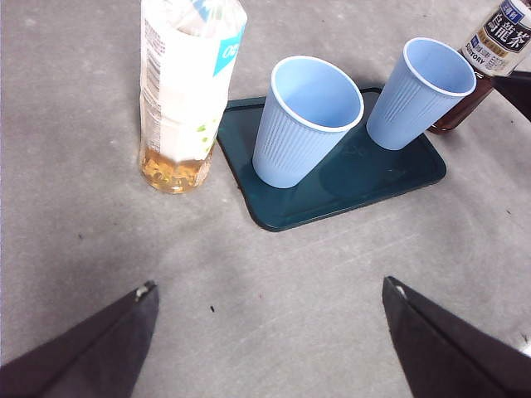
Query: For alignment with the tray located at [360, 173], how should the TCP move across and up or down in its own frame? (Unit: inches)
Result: right 3.9 in, down 2.0 in
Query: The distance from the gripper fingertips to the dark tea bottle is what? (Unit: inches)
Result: about 16.2 in
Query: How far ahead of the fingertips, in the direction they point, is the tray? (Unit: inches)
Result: about 12.2 in
